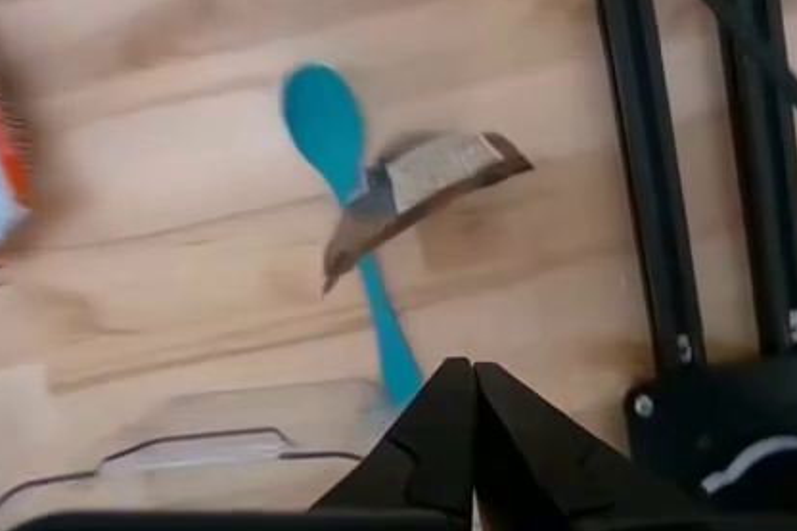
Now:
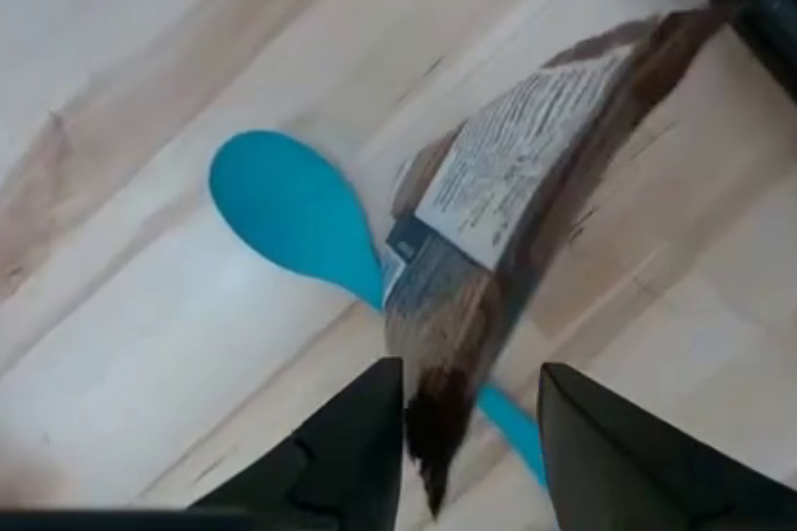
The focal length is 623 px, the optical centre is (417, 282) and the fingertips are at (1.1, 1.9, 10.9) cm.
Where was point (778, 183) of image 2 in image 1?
[602, 258]
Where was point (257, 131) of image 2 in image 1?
[327, 68]
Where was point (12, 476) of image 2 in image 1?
[75, 183]
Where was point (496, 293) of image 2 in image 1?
[391, 220]
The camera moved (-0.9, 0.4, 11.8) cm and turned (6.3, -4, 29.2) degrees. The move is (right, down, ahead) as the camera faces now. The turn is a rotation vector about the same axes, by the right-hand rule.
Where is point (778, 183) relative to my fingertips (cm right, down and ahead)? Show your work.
Same point in image 1: (602, 258)
Lens distortion: small
Without the rotation = (602, 258) rotated by (-6.3, 4, -29.2) degrees = (628, 224)
Disparity in x = 628 - 778 = -150 px
Pixels from centre = 628 - 417 = 211 px
Depth = (focal length * move right - pixels from centre * move ahead) / disparity = (623 * (-0.9) - 211 * 11.8) / (-150) = (-560.7 - 2489.8) / (-150) = -3050.5 / (-150) = 20.3 cm
Right of the camera: about 11.9 cm
Down from the camera: about -3.3 cm
Offset = (right, down, depth) - fingertips = (11.9, -3.3, 20.3) - (1.1, 1.9, 10.9) = (10.8, -5.2, 9.4) cm
Would the fingertips close on that exact spot? no
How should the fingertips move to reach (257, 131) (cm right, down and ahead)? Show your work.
Same point in image 1: (327, 68)
Lens distortion: small
Without the rotation = (327, 68) rotated by (-6.3, 4, -29.2) degrees = (299, 198)
Disparity in y = 198 - 131 = 67 px
Pixels from centre = 198 - 282 = -84 px
Depth = (focal length * move down - pixels from centre * move ahead) / disparity = (623 * 0.4 - (-84) * 11.8) / 67 = (249.2 - (-991.2)) / 67 = 1240.4 / 67 = 18.5 cm
Right of the camera = (x - centre x) * depth / focal length = (257 - 417) * 18.5 / 623 = -4.8 cm
Down from the camera = (y - centre y) * depth / focal length = (131 - 282) * 18.5 / 623 = -4.5 cm
Offset = (right, down, depth) - fingertips = (-4.8, -4.5, 18.5) - (1.1, 1.9, 10.9) = (-5.9, -6.4, 7.6) cm
Would the fingertips close on that exact spot? no
